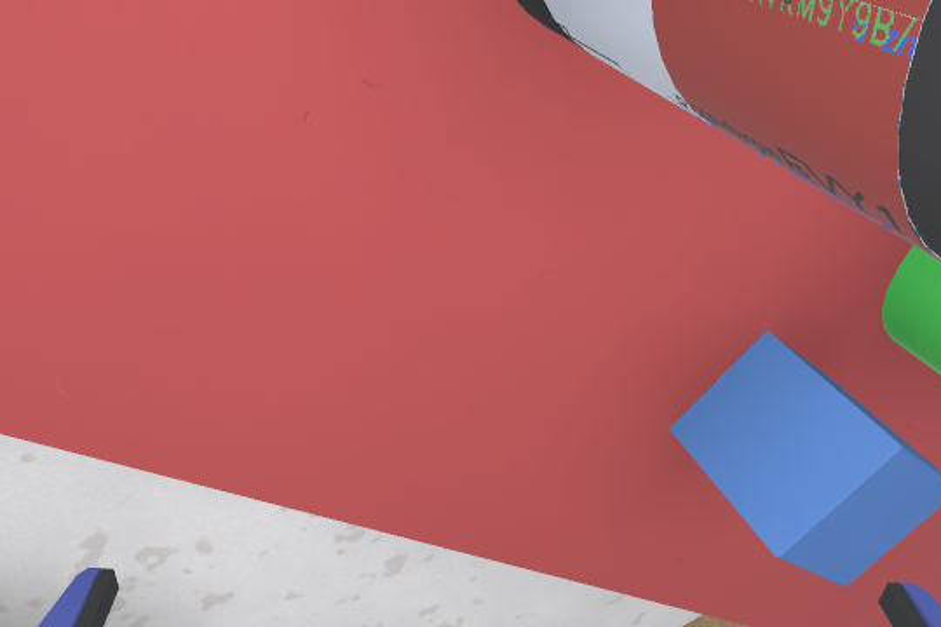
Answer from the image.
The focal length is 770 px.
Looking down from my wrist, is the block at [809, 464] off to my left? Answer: no
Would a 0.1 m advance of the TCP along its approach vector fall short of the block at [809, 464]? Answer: no
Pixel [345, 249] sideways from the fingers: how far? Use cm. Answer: Probably 2.4 cm to the left.
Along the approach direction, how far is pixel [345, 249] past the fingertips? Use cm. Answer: 4.3 cm in the pointing direction.
